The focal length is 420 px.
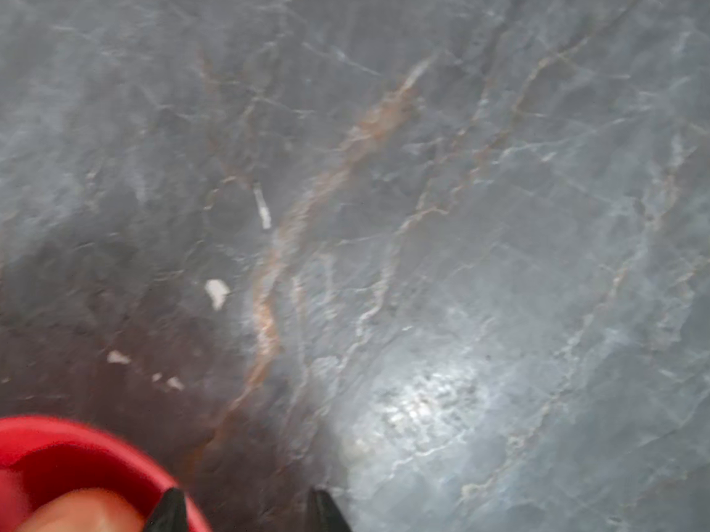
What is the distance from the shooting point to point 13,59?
12.4cm

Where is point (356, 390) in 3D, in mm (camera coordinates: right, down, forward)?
(-1, 44, 160)

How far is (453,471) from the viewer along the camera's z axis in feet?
0.56

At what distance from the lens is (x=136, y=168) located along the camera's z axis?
0.14 m

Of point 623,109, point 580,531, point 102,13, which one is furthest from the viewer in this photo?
point 580,531

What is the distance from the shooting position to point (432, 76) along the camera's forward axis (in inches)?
5.83

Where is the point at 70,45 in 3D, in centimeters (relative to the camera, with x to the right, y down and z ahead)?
(-9.9, -7.3, 12.7)

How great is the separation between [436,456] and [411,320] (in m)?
0.05

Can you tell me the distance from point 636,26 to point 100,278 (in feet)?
0.64

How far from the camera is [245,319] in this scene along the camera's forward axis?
0.492 ft

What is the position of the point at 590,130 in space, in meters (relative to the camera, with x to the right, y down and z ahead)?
(0.072, -0.041, 0.158)

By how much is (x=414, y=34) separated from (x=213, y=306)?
110 mm

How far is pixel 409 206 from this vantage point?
153 mm

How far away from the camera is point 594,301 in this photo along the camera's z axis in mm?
167

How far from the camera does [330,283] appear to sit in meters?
0.15

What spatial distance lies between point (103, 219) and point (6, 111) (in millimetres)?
51

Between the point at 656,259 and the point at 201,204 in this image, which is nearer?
the point at 201,204

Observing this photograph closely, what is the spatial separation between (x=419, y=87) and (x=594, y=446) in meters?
0.14

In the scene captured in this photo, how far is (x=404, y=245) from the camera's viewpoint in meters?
0.15

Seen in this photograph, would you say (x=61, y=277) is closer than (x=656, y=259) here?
Yes

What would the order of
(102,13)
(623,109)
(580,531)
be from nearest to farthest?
(102,13)
(623,109)
(580,531)

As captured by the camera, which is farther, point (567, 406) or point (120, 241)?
point (567, 406)

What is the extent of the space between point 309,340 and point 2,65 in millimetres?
146
